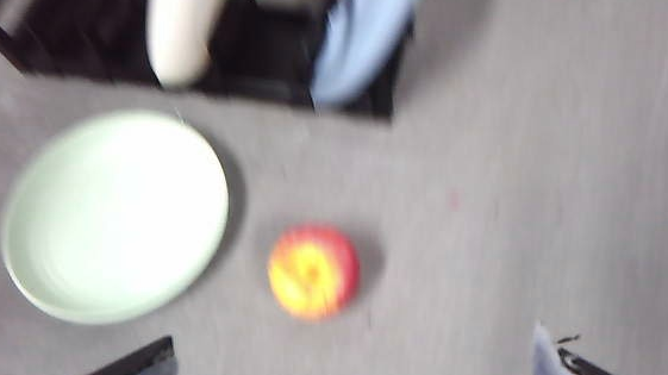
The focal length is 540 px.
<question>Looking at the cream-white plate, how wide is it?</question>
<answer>0.196 m</answer>
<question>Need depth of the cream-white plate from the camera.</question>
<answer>0.489 m</answer>
